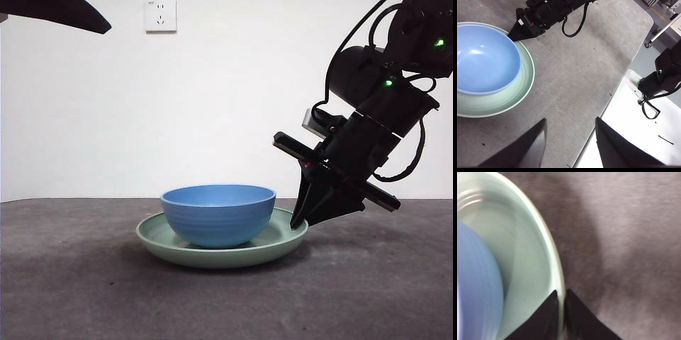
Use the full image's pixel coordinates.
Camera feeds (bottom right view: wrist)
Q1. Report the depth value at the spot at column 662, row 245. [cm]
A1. 12.1

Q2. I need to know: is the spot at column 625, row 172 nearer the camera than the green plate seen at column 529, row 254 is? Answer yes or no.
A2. yes

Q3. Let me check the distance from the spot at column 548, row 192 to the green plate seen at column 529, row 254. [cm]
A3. 5.2

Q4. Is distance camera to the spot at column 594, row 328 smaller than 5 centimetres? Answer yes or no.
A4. no

